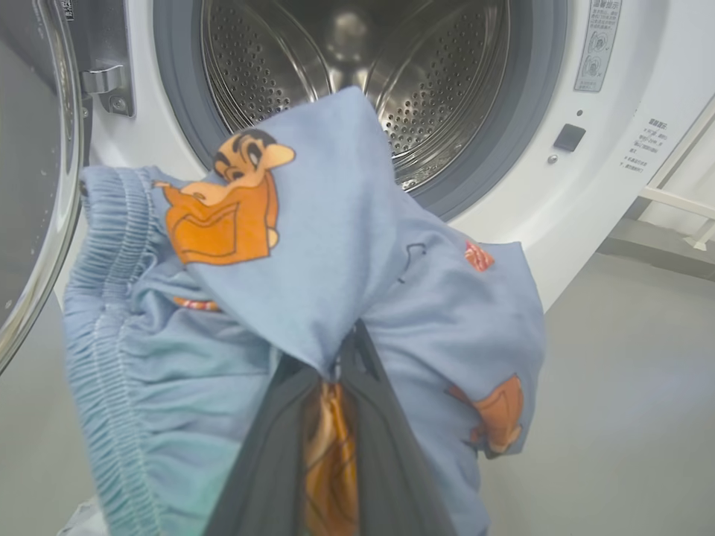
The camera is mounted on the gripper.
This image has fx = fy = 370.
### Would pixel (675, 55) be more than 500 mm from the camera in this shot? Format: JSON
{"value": false}

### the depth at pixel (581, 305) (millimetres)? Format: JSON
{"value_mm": 966}

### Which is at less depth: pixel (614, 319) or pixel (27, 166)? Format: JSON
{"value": "pixel (27, 166)"}

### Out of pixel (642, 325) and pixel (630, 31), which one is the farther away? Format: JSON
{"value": "pixel (642, 325)"}

